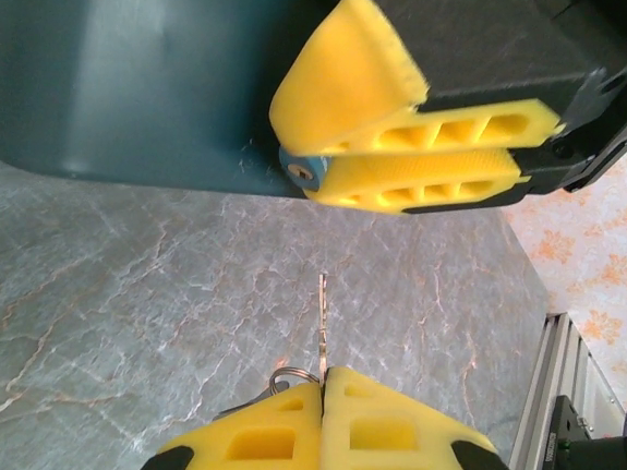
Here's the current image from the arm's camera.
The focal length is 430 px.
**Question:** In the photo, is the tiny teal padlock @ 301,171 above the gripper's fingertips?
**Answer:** yes

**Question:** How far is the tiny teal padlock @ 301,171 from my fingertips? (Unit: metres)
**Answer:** approx. 0.060 metres

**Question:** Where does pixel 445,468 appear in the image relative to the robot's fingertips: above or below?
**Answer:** below

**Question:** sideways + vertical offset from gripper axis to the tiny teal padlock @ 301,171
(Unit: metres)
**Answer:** left: 0.006 metres and up: 0.035 metres

